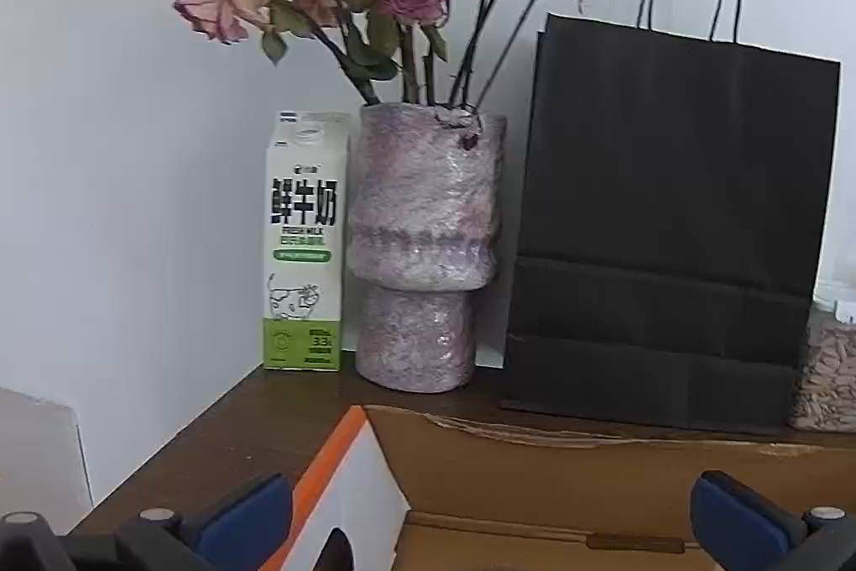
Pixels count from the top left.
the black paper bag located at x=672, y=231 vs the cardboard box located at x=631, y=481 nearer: The cardboard box.
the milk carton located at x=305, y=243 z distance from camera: 53.4 centimeters.
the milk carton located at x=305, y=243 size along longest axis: 23.6 centimeters.
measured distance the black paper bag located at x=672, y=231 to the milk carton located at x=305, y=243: 31.4 centimeters.
